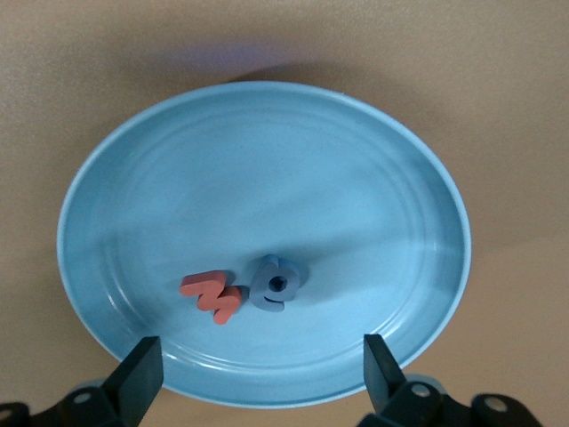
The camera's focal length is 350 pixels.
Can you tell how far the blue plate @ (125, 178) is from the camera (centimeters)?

15.5

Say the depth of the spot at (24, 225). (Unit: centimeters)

17.9

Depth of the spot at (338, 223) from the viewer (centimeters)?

17.6

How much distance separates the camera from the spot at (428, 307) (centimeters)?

18.8

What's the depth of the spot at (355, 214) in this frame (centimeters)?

17.3

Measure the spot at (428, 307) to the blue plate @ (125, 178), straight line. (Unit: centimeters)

16.8

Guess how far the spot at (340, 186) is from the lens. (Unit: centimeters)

16.5

